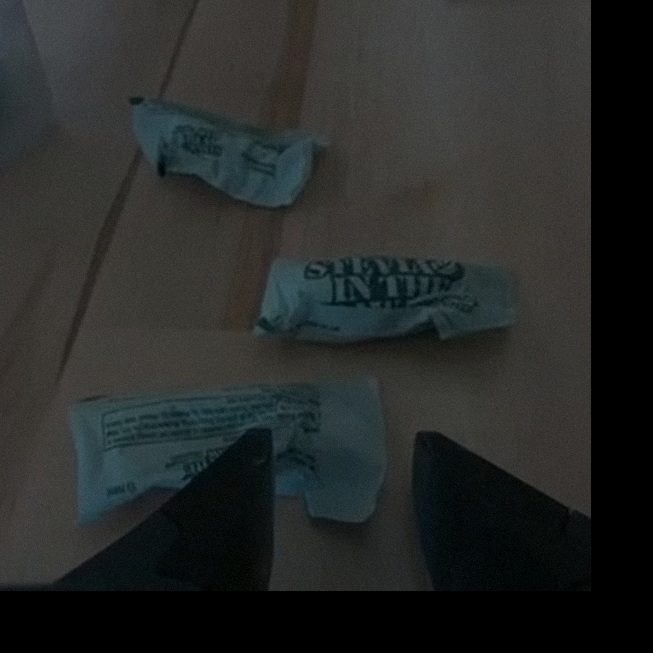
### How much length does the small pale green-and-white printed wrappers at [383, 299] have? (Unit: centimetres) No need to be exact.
Around 5 cm, longest side.

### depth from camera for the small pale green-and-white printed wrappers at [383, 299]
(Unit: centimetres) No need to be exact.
The depth is 12 cm.

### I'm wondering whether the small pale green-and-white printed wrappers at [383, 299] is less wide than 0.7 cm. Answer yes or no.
No

